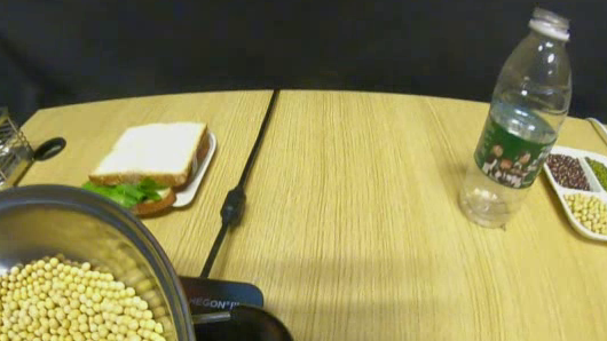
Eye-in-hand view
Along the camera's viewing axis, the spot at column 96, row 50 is 546mm out.
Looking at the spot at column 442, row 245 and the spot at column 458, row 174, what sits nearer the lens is the spot at column 442, row 245.
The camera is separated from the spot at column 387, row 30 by 565mm.
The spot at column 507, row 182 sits 305mm from the camera.
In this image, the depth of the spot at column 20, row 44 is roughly 489mm.
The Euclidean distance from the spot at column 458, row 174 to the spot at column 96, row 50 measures 578mm.
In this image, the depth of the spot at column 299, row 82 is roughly 639mm.
